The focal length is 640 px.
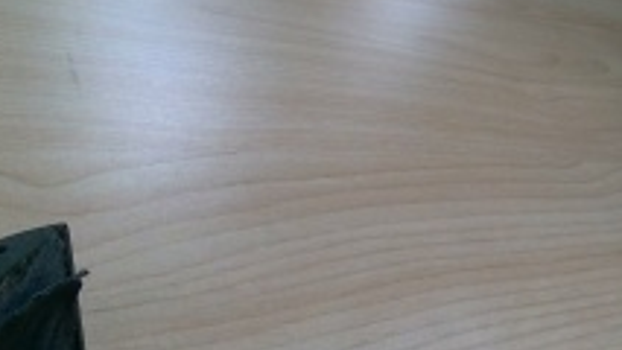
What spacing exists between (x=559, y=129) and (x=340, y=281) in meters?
0.17

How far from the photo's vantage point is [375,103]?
0.26 m

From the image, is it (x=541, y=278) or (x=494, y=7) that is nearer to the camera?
(x=541, y=278)

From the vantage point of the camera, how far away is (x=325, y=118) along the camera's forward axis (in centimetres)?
23.8

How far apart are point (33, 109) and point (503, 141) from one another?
0.600 feet

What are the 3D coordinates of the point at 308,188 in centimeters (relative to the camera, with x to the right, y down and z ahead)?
(-0.1, 0.5, 20.2)

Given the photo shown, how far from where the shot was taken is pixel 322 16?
0.30 metres

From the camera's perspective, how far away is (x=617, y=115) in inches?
13.32

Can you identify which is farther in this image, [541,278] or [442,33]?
[442,33]

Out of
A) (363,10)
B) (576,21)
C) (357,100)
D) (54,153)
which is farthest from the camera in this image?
(576,21)

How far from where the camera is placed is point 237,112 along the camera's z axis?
0.22 meters

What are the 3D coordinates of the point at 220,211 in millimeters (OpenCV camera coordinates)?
(-26, 11, 180)

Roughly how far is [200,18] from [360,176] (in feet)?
0.33

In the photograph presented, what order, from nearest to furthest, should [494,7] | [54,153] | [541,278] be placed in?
[54,153]
[541,278]
[494,7]

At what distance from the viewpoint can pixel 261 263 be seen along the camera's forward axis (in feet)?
0.56

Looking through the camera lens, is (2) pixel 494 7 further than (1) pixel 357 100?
Yes

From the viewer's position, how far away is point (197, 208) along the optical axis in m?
0.18

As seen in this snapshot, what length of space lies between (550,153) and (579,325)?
104 millimetres

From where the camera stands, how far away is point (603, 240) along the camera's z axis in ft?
0.78

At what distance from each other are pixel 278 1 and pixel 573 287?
182mm

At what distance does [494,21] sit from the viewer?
383 mm

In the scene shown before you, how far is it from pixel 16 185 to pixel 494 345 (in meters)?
0.14

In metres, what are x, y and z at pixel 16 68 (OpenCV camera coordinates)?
(-0.091, -0.032, 0.201)
